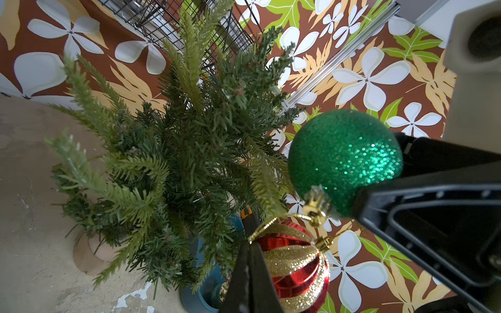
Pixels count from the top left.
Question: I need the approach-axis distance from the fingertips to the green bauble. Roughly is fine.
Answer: Around 9 millimeters forward.

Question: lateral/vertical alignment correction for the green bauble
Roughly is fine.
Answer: Shift 44 millimeters to the right and 52 millimeters up.

